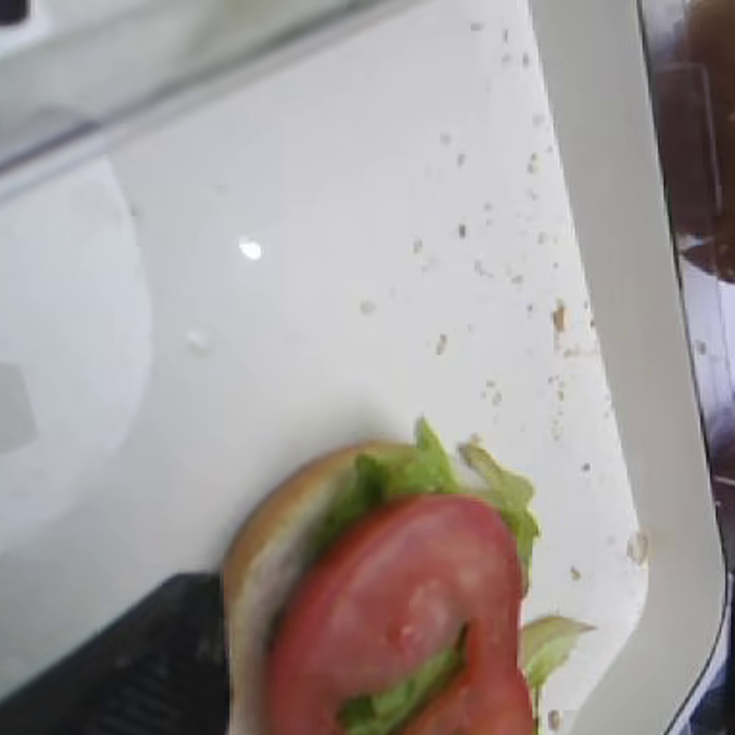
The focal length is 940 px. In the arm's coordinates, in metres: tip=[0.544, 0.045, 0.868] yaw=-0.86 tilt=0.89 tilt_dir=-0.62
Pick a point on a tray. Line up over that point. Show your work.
Tray: pixel (336, 255)
Going straight down, the gripper lands at: (151, 527)
Gap right in the image ≈ 0.044 m
Gap up in the image ≈ 0.047 m
Image right, in the arm's axes = (cos(yaw), sin(yaw)) = (cos(-0.86), sin(-0.86)) = (0.652, -0.758)
Image up, in the arm's axes = (-sin(yaw), cos(yaw)) = (0.758, 0.652)
Move = gap right · image right + gap up · image up = 0.044 · (0.652, -0.758) + 0.047 · (0.758, 0.652) = (0.064, -0.003) m
Target = tip + move = (0.544, 0.045) + (0.064, -0.003) = (0.608, 0.042) m
Length of the move = √(0.064² + (-0.003)²) = 0.064 m
Lined up before moving (within 0.02 m)? 0.064 ≥ 0.02, so no
